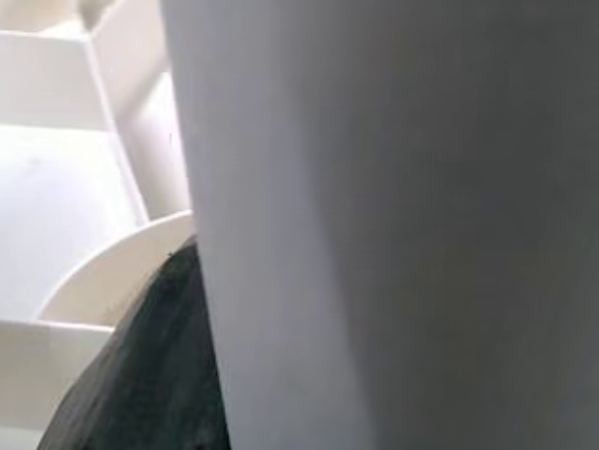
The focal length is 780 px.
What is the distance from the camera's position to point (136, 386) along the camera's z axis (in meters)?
0.063

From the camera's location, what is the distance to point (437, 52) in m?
0.045

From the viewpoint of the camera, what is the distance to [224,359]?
0.061 m

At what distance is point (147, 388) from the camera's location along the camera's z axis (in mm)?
63

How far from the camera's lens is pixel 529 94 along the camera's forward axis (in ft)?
0.149

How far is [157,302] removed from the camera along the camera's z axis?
0.225 feet

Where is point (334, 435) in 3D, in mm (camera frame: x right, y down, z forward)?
(3, 15, 55)

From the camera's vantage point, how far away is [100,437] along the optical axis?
0.199 ft

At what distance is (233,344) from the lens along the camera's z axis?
0.193ft

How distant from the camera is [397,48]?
4.5cm
